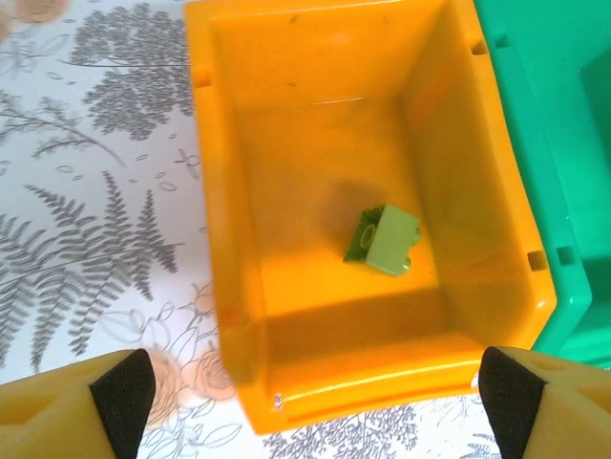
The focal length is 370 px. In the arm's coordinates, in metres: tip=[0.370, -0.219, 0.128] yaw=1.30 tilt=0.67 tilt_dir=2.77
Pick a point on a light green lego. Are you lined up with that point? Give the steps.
Light green lego: at (385, 234)
Going straight down, the gripper lands at: (299, 337)
Offset right in the image: about 0.040 m
Offset up in the image: about 0.049 m
Image right, in the arm's axes = (cos(yaw), sin(yaw)) = (cos(1.30), sin(1.30)) = (0.267, 0.964)
Image up, in the arm's axes = (-sin(yaw), cos(yaw)) = (-0.964, 0.267)
Move = offset right * image right + offset up * image up = 0.040 * (0.267, 0.964) + 0.049 * (-0.964, 0.267) = (-0.037, 0.052) m
Target = tip + move = (0.370, -0.219) + (-0.037, 0.052) = (0.333, -0.167) m
Distance to move = sqrt((-0.037)^2 + 0.052^2) = 0.064 m
Lined up (within 0.02 m)? 0.064 >= 0.02, so no
